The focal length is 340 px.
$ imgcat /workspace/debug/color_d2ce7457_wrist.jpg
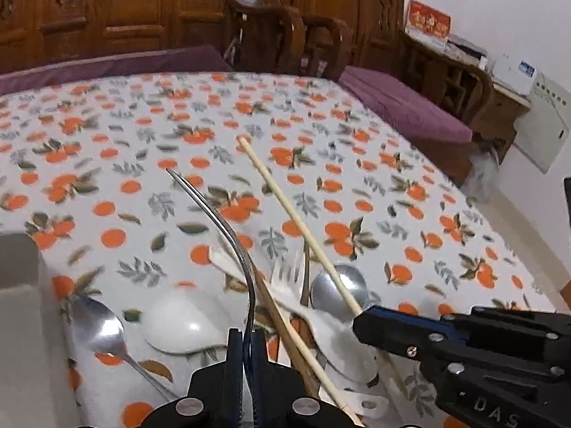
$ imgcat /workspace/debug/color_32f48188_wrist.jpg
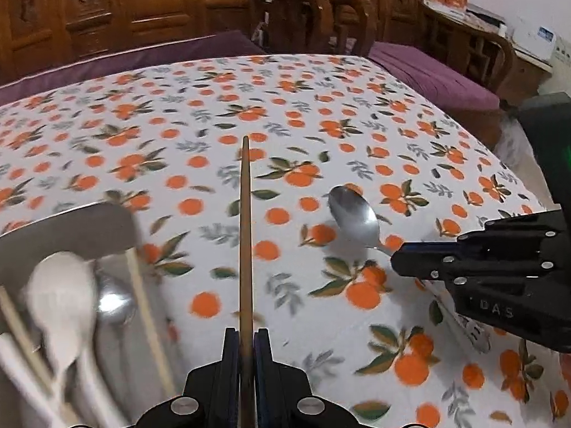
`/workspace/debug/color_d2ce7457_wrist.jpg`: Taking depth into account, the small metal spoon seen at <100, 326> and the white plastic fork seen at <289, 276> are 14.7 cm apart.
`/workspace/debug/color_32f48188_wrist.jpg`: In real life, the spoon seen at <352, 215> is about 5.1 cm long.
